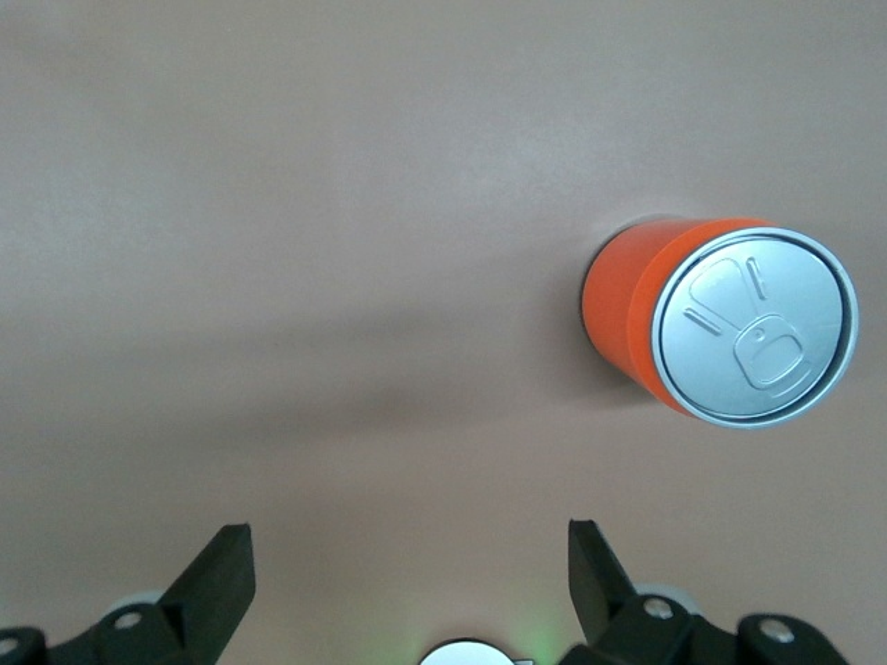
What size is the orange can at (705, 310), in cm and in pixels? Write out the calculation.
Physical size ≈ 24.5 cm
Edge pixels: (589, 272), (850, 358)
Size in the image = √((850 - 589)² + (358 - 272)²) = 275 px
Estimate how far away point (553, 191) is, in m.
0.603
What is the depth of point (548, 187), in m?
0.602
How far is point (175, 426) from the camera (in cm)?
65.8
